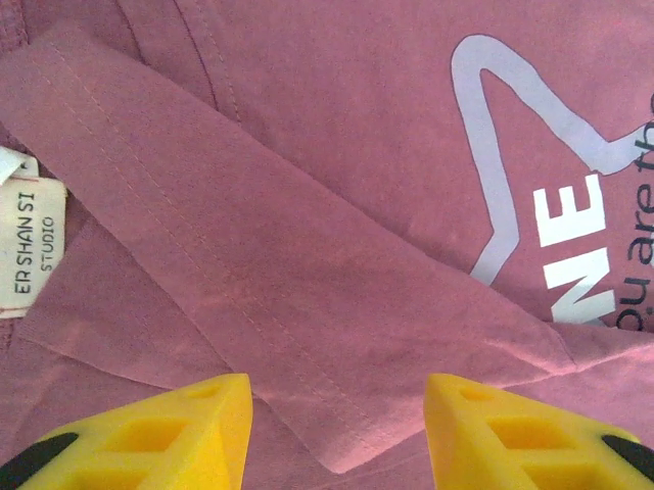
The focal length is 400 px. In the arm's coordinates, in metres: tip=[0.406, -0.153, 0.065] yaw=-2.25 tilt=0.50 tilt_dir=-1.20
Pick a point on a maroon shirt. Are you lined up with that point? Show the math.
Maroon shirt: at (307, 204)
Going straight down, the gripper lands at: (306, 351)
Offset right in the picture ≈ 0.001 m
Offset up in the picture ≈ 0.048 m
Picture right, in the arm's axes = (cos(yaw), sin(yaw)) = (cos(-2.25), sin(-2.25)) = (-0.628, -0.778)
Picture up, in the arm's axes = (-sin(yaw), cos(yaw)) = (0.778, -0.628)
Move = offset right · picture right + offset up · picture up = 0.001 · (-0.628, -0.778) + 0.048 · (0.778, -0.628) = (0.037, -0.031) m
Target = tip + move = (0.406, -0.153) + (0.037, -0.031) = (0.443, -0.184) m
Length of the move = √(0.037² + (-0.031)²) = 0.048 m
Lined up (within 0.02 m)? 0.048 ≥ 0.02, so no
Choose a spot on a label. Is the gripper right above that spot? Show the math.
Label: at (31, 235)
Going straight down, the gripper lands at: (306, 351)
Offset right in the picture ≈ -0.080 m
Offset up in the picture ≈ 0.038 m
Picture right, in the arm's axes = (cos(yaw), sin(yaw)) = (cos(-2.25), sin(-2.25)) = (-0.628, -0.778)
Picture up, in the arm's axes = (-sin(yaw), cos(yaw)) = (0.778, -0.628)
Move = offset right · picture right + offset up · picture up = -0.080 · (-0.628, -0.778) + 0.038 · (0.778, -0.628) = (0.080, 0.038) m
Target = tip + move = (0.406, -0.153) + (0.080, 0.038) = (0.486, -0.115) m
Length of the move = √(0.080² + 0.038²) = 0.089 m
Lined up (within 0.02 m)? 0.089 ≥ 0.02, so no
